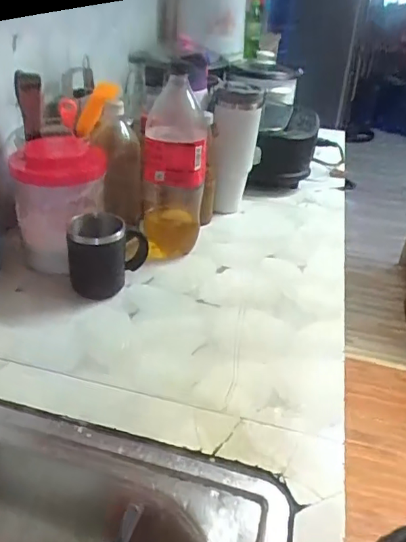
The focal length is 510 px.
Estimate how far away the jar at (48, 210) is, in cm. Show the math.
Edge pixels: (59, 135), (58, 274)
Real span ≈ 22.2 cm
Apparent span = √((59 − 58)² + (274 − 135)²) = 139 px
Distance = focal length × real span ÷ apparent span = 510 × 22.2 ÷ 139 = 81.5 cm
